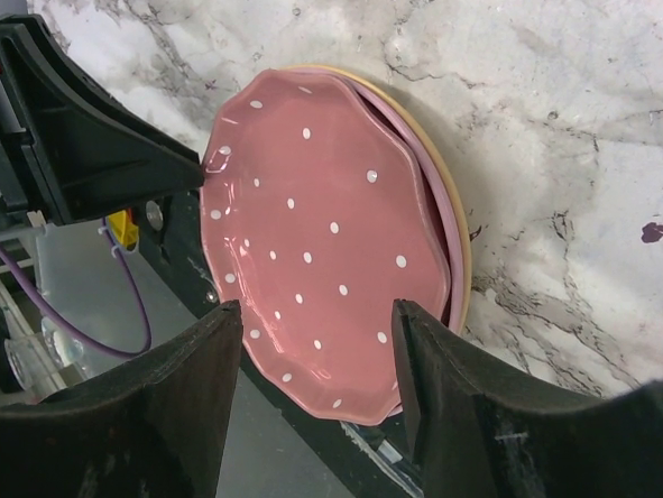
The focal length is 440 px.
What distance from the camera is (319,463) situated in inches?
14.53

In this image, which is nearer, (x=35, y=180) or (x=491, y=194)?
(x=491, y=194)

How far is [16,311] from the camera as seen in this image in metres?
2.274

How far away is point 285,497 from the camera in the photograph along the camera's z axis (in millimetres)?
427

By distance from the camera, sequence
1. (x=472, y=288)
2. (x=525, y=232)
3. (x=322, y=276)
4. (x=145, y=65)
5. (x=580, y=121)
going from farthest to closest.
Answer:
(x=145, y=65) > (x=322, y=276) > (x=472, y=288) > (x=525, y=232) > (x=580, y=121)

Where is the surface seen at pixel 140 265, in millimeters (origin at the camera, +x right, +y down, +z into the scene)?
(-217, 19, 501)

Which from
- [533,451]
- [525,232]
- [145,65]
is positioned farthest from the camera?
[145,65]

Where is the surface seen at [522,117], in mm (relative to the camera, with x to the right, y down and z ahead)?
(83, -57, 189)

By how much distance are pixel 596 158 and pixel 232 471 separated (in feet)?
1.581

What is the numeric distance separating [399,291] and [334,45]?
0.460 feet

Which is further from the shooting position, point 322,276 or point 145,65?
point 145,65

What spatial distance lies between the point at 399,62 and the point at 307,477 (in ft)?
1.133

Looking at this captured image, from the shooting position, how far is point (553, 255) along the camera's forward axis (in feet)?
0.643

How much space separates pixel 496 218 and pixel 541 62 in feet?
0.228

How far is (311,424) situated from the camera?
1.181 feet

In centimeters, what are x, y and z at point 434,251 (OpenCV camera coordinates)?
(4.6, 0.1, 19.5)

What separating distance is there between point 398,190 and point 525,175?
0.186 ft

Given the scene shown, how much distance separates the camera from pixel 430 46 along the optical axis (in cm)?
20.8

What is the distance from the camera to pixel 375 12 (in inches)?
8.73

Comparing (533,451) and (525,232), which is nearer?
(533,451)

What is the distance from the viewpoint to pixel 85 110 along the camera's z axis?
0.227 metres

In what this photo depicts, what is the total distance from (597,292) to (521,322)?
0.129ft

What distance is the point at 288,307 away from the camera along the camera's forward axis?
0.286 meters
